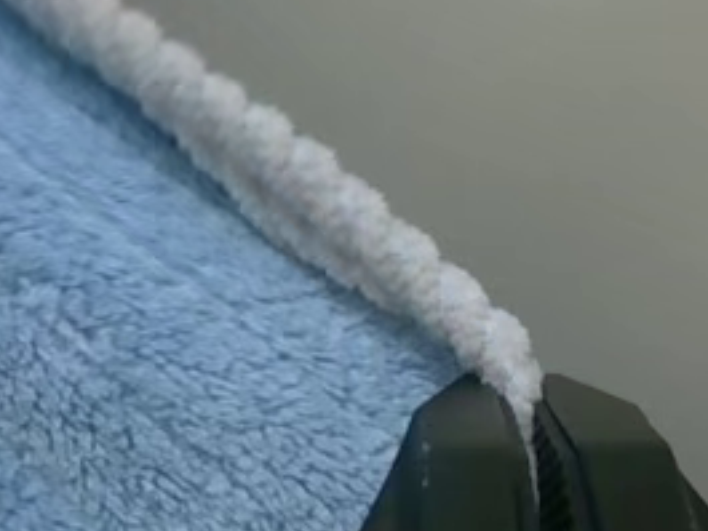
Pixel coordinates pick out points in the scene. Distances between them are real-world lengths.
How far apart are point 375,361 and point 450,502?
0.093 ft

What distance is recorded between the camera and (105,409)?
106 millimetres

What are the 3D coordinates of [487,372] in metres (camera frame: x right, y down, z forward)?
(0.011, 0.009, 0.089)

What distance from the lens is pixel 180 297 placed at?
0.349 ft

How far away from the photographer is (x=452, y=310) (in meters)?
0.094

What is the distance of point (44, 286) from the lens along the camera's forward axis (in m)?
0.107

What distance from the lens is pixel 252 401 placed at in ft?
0.339

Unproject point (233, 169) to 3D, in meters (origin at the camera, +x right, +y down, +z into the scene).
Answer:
(-0.012, -0.009, 0.106)

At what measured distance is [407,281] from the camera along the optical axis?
0.325ft

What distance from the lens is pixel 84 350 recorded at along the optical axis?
0.348 feet

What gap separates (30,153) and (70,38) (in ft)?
0.042

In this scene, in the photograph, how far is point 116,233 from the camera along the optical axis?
11.0 cm

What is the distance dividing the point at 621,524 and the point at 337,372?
1.43 inches

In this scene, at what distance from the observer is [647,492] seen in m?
0.076

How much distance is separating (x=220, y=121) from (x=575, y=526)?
5.3 cm

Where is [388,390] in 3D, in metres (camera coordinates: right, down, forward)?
(0.003, 0.012, 0.100)
